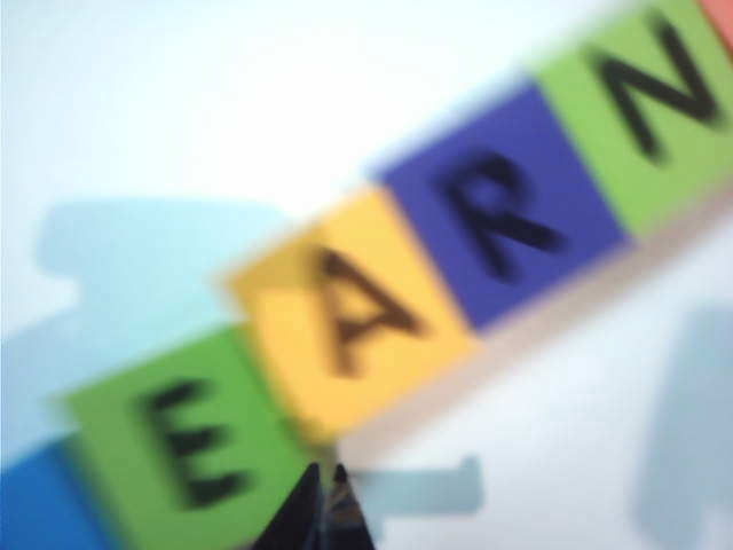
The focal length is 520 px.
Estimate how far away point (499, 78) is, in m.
0.182
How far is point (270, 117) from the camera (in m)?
0.177
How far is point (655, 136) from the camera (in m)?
0.133
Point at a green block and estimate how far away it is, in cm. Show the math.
Location: (649, 182)
Endpoints: (607, 28), (706, 191)
Apparent size = √((706 − 607)² + (191 − 28)²) = 191 px
Actual size ≈ 4.9 cm
Distance from the camera = focal length × actual size ÷ apparent size = 520 × 4.9 ÷ 191 = 13.3 cm
